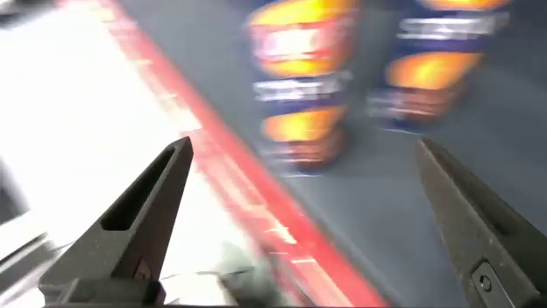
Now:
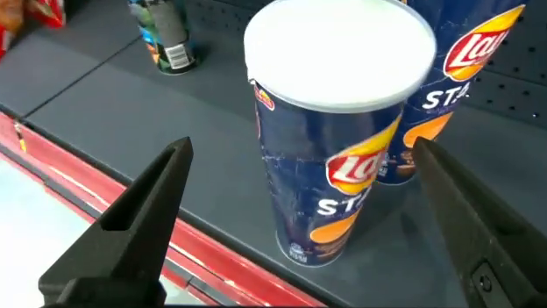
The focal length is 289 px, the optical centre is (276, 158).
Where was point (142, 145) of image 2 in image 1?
[211, 52]
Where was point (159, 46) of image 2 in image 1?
out of view
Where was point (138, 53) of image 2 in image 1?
out of view
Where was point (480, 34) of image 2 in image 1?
out of view
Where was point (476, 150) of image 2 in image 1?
[528, 122]
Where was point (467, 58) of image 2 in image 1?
out of view
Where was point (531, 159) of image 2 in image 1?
out of view
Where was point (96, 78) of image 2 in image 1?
out of view
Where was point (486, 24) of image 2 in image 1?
out of view
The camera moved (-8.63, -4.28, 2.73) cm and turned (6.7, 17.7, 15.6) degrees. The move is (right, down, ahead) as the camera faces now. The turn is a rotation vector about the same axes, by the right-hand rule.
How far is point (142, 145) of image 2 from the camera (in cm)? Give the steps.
In image 1: (211, 52)
Lens distortion: small
Corrected for the turn = (211, 52) rotated by (-6.7, -17.7, -15.6) degrees = (86, 113)
Shift in x = 86 − 142 = -56 px
Pixels from centre = 86 − 276 = -190 px
Depth = (focal length × move right − pixels from centre × move ahead) ÷ shift = (289 × (-8.63) − (-190) × 2.73) ÷ (-56) = (-2494.07 − (-518.7)) ÷ (-56) = -1975.37 ÷ (-56) = 35.3 cm
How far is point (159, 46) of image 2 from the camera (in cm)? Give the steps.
In image 1: out of view, so can't triangulate
Depth by eye ≈ 37.2 cm
